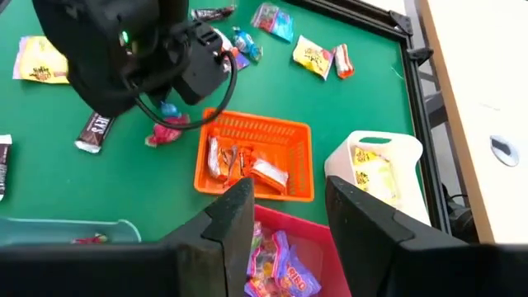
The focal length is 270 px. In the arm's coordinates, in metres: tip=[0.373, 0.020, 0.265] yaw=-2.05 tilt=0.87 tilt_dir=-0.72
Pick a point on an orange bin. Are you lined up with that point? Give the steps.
Orange bin: at (256, 161)
Where the gripper would land, going straight down: (213, 255)
Offset right in the image ~ 0.047 m
Offset up in the image ~ 0.125 m
Image right, in the arm's axes = (cos(yaw), sin(yaw)) = (cos(-2.05), sin(-2.05)) = (-0.461, -0.887)
Image up, in the arm's axes = (-sin(yaw), cos(yaw)) = (0.887, -0.461)
Move = offset right * image right + offset up * image up = 0.047 * (-0.461, -0.887) + 0.125 * (0.887, -0.461) = (0.089, -0.099) m
Target = tip + move = (0.373, 0.020) + (0.089, -0.099) = (0.462, -0.079) m
Length of the move = sqrt(0.089**2 + (-0.099)**2) = 0.133 m
Lined up (within 0.02 m)? 0.133 >= 0.02, so no
